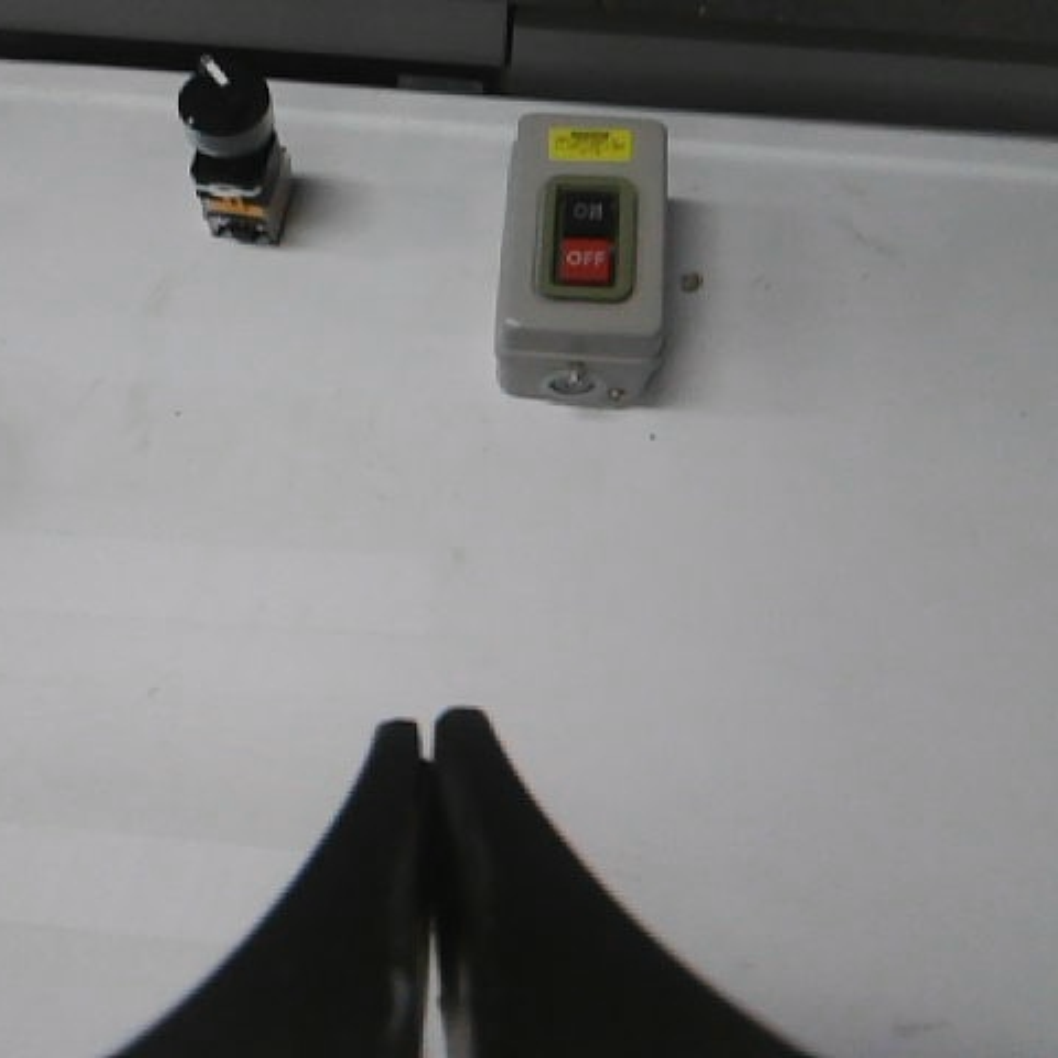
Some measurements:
The estimated width of the grey switch box is 5.7 cm.
The estimated length of the grey switch box is 10.8 cm.
